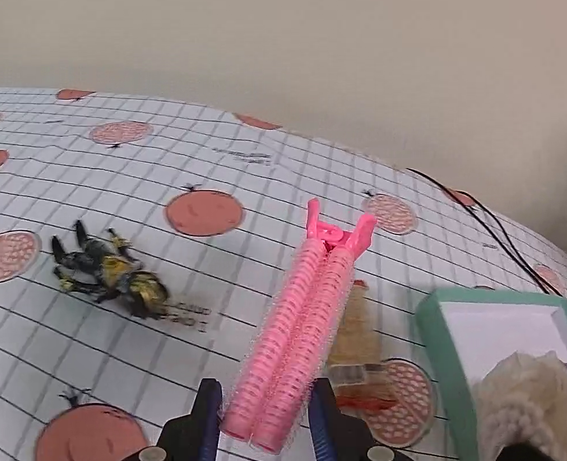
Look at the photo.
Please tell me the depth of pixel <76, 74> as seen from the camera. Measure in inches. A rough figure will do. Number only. 19
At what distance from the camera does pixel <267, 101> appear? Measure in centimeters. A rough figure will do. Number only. 49
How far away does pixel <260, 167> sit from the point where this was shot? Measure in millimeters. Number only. 377
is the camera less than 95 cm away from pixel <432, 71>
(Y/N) Y
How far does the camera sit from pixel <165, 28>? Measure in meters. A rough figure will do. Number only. 0.44
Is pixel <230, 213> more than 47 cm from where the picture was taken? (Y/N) N
